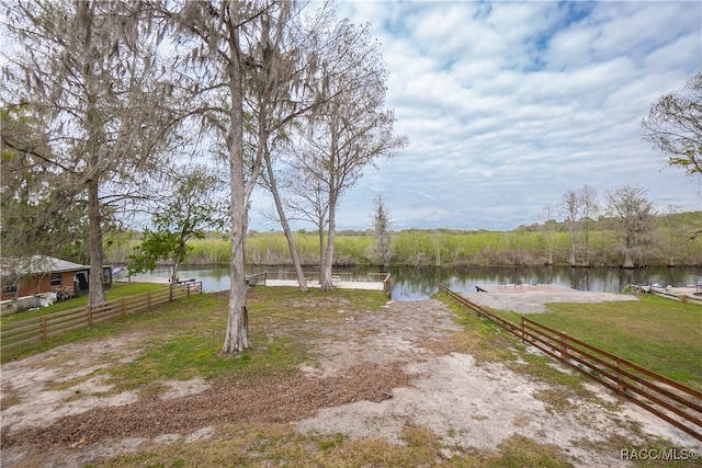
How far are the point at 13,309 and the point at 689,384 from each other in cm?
2810

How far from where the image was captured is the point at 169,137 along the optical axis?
7.62 m

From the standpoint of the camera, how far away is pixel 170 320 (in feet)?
40.0

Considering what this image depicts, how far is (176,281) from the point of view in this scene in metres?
21.7

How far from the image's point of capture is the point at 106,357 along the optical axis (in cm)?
799

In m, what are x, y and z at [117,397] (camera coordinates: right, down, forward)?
(-4.38, 3.07, 5.78)

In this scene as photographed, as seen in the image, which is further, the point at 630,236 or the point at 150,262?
the point at 630,236

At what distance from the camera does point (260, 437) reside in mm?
4480

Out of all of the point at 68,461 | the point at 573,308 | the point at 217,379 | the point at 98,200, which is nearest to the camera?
the point at 68,461

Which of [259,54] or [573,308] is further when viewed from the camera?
[573,308]

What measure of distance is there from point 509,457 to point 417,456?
1.22 meters

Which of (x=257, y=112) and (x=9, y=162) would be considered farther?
(x=257, y=112)

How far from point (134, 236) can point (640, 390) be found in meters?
17.2

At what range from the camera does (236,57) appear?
7.50 meters

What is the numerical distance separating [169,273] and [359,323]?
126 ft

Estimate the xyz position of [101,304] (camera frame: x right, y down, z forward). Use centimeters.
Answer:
(-977, 275, 1205)

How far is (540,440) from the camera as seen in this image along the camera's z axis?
177 inches

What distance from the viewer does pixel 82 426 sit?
4.75 m

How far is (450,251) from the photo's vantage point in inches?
1953

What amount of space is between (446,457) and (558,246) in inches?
2082

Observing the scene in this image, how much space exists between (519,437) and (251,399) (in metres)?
4.45

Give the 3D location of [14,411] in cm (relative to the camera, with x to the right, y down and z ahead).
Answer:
(-586, 310, 537)

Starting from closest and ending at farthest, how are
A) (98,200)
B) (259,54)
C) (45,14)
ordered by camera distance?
(259,54)
(45,14)
(98,200)
